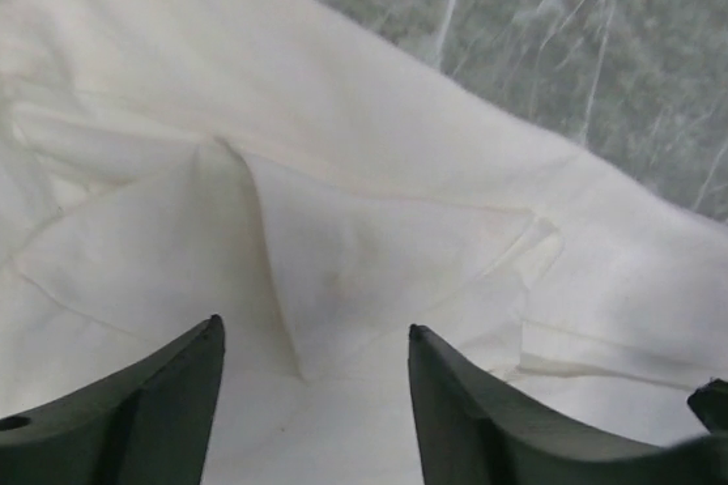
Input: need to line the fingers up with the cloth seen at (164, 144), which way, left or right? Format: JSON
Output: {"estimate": "left"}
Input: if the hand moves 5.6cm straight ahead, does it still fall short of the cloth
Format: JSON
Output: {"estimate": true}
